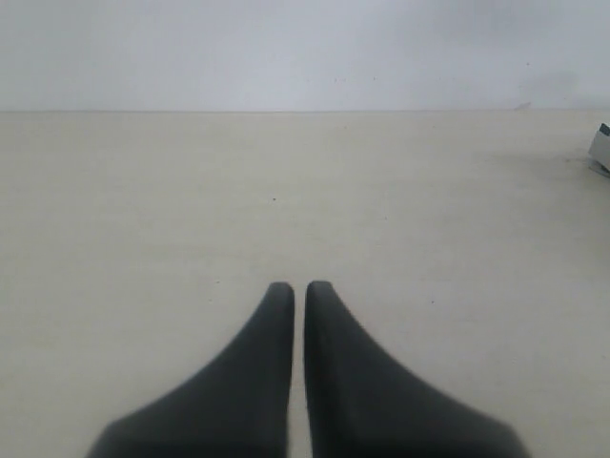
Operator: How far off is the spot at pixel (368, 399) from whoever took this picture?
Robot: 6.4 cm.
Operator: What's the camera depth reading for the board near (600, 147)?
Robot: 55.2 cm.
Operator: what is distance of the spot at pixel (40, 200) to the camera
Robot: 47.6 cm.
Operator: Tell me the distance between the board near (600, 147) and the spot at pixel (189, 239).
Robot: 47.8 cm.
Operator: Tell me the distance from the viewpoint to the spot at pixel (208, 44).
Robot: 62.0 cm.
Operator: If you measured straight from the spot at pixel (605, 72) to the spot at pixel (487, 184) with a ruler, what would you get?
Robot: 32.3 cm.
